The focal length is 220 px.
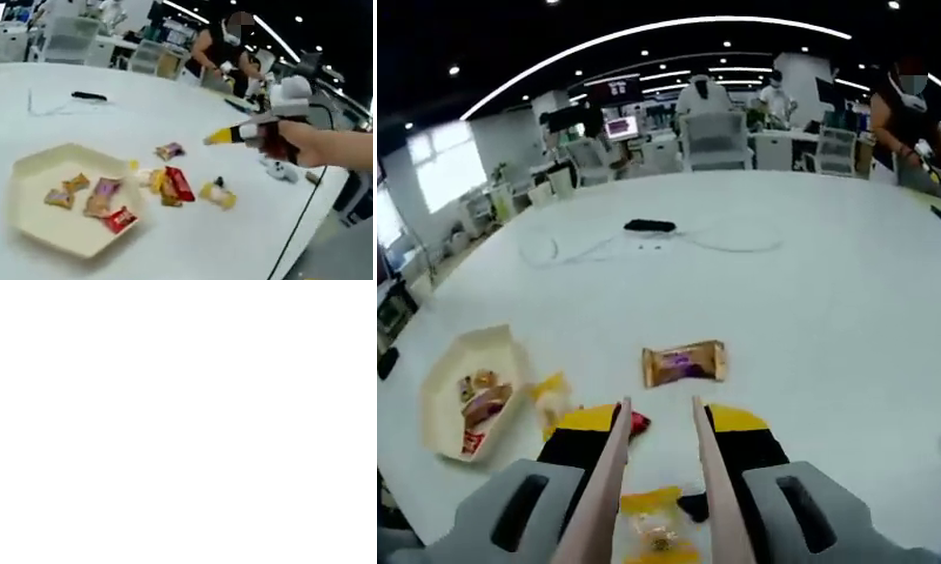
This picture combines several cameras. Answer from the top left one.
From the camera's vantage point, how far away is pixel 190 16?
5.019m

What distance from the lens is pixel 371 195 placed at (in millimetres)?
2095

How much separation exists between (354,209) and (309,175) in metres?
2.410

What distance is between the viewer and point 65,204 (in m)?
0.260

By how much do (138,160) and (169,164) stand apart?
0.223ft

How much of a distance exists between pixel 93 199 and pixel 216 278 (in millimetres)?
202

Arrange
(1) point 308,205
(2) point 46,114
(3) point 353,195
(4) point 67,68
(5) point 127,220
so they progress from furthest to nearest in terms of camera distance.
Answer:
1. (3) point 353,195
2. (4) point 67,68
3. (1) point 308,205
4. (2) point 46,114
5. (5) point 127,220

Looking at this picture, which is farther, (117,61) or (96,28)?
(117,61)

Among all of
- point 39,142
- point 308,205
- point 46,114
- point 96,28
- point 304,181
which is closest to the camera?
point 39,142

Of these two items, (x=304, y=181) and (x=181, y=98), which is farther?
(x=181, y=98)

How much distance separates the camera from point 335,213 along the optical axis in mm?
2525

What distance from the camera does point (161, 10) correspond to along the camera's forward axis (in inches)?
143.19

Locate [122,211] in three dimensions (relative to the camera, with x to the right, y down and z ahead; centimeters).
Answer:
(-9.2, 9.4, 28.7)

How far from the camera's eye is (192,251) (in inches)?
11.13

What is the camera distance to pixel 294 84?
334 millimetres

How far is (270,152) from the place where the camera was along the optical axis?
0.380 m

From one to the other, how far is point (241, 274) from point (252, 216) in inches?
6.41

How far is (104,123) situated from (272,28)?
18.499 feet

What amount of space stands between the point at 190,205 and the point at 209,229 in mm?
58

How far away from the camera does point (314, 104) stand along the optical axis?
0.337 m

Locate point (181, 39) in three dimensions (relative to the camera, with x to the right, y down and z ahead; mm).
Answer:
(-202, -2515, 5123)

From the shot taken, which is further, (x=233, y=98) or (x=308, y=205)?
(x=233, y=98)

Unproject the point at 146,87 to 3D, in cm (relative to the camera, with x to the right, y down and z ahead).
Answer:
(-18.9, -25.1, 101.7)
